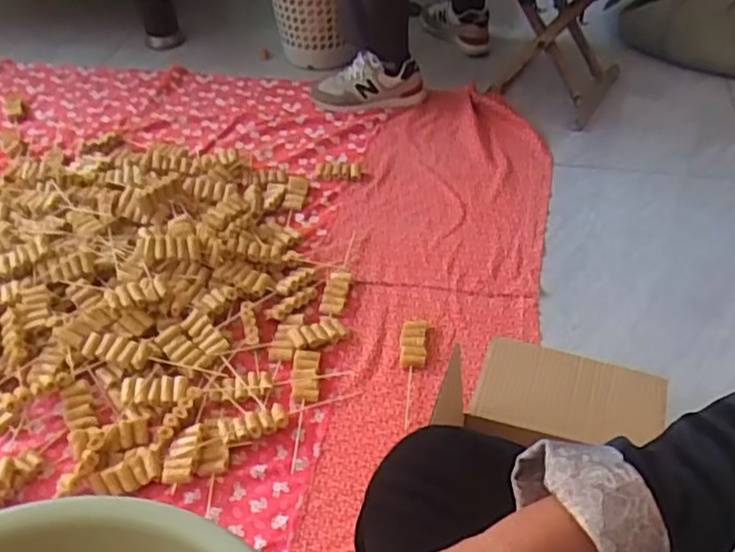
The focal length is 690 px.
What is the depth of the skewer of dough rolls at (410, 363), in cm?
109.5
